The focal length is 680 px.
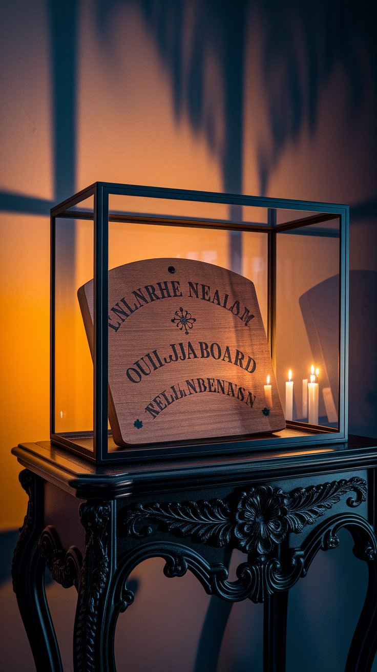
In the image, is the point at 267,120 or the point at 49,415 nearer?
the point at 49,415

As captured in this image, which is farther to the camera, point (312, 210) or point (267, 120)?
point (267, 120)

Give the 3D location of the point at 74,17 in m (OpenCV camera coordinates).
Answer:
(-0.25, -0.71, 1.51)

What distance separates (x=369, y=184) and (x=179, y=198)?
0.95 metres

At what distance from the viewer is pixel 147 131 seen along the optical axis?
1603 mm

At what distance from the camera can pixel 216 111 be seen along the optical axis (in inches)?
67.2

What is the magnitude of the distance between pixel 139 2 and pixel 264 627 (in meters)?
1.55

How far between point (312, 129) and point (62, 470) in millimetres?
1215

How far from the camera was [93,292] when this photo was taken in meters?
1.11

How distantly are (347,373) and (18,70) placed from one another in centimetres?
94

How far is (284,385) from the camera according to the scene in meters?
1.35

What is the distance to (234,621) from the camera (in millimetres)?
1748

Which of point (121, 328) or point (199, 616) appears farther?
point (199, 616)

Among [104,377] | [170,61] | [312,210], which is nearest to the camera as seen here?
[104,377]

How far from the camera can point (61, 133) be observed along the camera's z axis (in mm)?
1501

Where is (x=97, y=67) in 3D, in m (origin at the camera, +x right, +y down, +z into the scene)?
(-0.21, -0.61, 1.54)

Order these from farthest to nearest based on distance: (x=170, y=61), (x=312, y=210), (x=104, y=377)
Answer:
(x=170, y=61)
(x=312, y=210)
(x=104, y=377)

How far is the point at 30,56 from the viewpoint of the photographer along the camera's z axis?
1465 millimetres

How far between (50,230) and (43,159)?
214 millimetres

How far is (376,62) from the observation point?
6.38 ft

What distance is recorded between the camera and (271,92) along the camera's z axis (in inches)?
70.5

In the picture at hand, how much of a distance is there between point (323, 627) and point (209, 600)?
39cm

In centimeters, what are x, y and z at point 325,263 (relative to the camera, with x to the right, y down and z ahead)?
(27, -14, 133)
